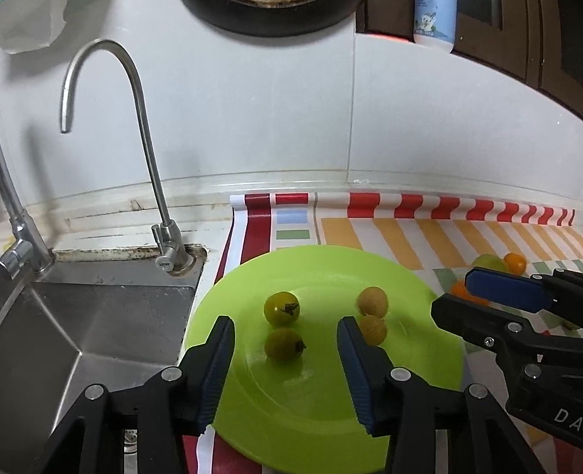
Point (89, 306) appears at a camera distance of 30 cm.
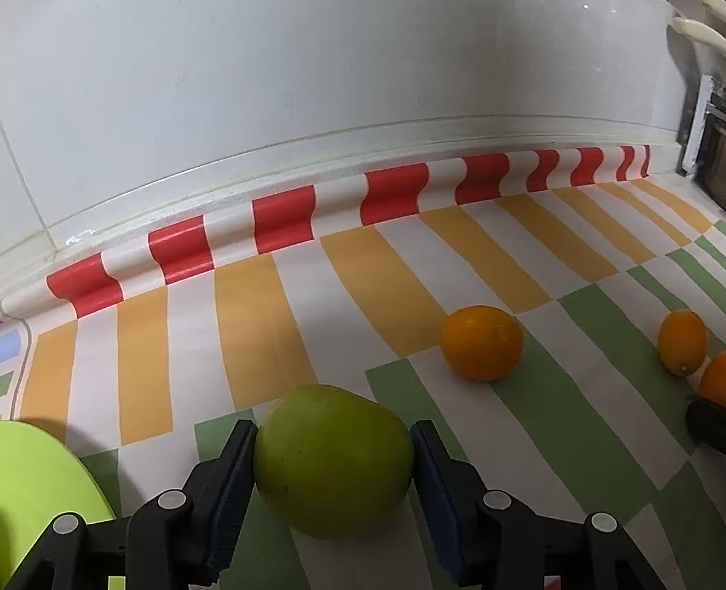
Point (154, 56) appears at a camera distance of 15 cm.
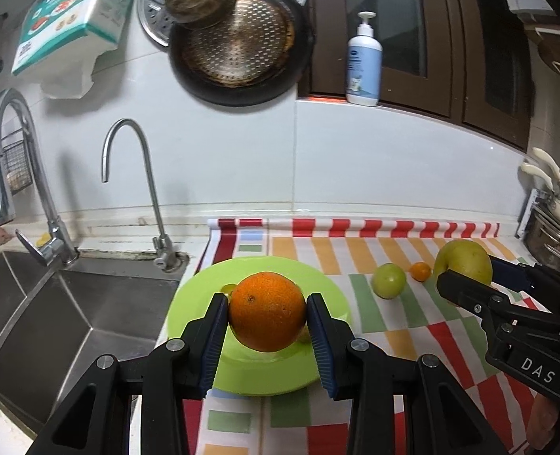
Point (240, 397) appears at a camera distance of 19 cm.
